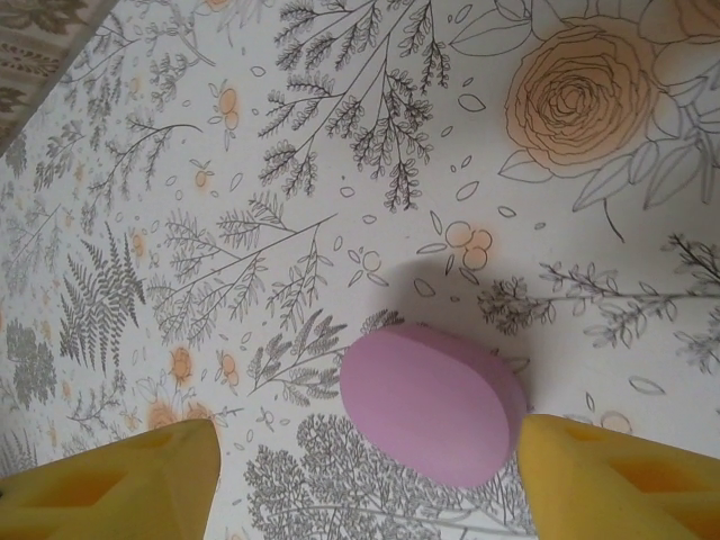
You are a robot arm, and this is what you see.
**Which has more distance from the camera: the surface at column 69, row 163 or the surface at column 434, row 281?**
the surface at column 69, row 163

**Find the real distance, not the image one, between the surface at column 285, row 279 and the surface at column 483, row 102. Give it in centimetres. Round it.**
~11 centimetres

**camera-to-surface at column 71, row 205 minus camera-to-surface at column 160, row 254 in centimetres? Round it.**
~7 centimetres

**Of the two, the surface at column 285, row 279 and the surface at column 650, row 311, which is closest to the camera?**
the surface at column 650, row 311

